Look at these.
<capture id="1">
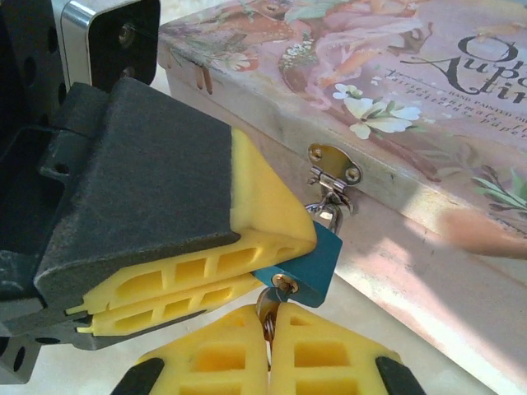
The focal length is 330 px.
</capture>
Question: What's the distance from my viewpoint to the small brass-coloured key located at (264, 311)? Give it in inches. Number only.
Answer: 3

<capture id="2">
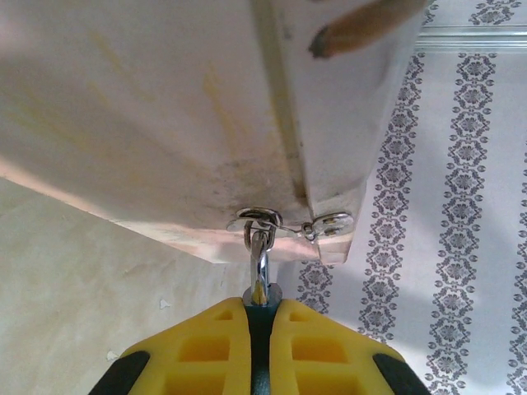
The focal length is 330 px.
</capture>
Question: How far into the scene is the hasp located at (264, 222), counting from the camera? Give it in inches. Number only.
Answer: 4

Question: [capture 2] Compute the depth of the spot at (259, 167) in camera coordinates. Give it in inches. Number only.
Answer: 3

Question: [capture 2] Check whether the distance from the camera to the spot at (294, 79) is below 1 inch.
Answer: no

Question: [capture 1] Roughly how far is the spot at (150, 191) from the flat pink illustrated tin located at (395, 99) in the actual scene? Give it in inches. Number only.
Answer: 4

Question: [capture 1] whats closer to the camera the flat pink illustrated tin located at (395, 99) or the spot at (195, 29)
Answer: flat pink illustrated tin located at (395, 99)

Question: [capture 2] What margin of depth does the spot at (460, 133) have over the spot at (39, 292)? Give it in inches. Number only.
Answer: 21

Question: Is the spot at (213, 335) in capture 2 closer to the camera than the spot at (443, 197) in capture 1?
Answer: yes

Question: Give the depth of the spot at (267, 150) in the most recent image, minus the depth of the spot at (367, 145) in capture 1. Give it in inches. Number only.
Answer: -2

